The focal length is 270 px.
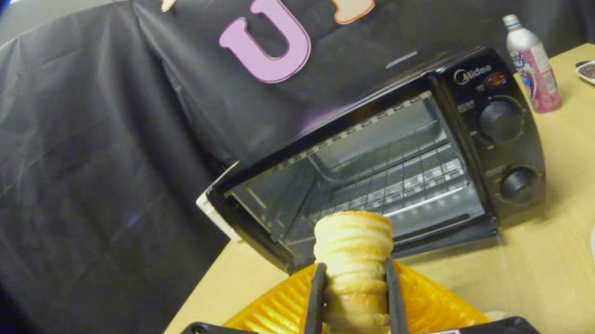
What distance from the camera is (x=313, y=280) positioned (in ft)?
0.38

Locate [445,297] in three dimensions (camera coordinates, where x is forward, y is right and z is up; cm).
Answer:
(8.3, 5.6, -6.3)

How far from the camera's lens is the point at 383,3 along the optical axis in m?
0.53

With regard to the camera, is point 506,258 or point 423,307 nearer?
point 423,307

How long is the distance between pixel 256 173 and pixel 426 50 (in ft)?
1.88

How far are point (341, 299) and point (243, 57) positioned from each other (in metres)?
0.86

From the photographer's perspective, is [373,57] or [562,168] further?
[373,57]

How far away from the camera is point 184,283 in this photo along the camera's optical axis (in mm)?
814

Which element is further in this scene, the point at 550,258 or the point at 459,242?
the point at 459,242

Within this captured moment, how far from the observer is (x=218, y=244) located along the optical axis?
0.93m

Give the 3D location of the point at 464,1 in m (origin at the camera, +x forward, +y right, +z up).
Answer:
(0.430, 0.377, 0.477)

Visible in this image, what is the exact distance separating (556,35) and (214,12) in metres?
1.06

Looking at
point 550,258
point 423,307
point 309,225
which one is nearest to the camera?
point 423,307

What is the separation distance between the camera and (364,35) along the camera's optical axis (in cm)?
60.2

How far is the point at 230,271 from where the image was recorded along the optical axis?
544 mm

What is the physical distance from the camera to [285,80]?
77.6 cm

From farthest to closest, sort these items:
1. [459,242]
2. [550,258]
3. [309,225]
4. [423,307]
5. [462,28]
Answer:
[462,28], [309,225], [459,242], [550,258], [423,307]

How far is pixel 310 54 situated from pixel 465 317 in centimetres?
76.3

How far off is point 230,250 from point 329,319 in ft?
1.95

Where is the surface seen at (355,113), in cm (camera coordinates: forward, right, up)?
(20.4, 4.5, 5.0)

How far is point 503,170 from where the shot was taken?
174mm

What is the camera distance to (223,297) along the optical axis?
45.6 centimetres

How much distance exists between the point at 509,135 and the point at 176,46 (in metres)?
1.11
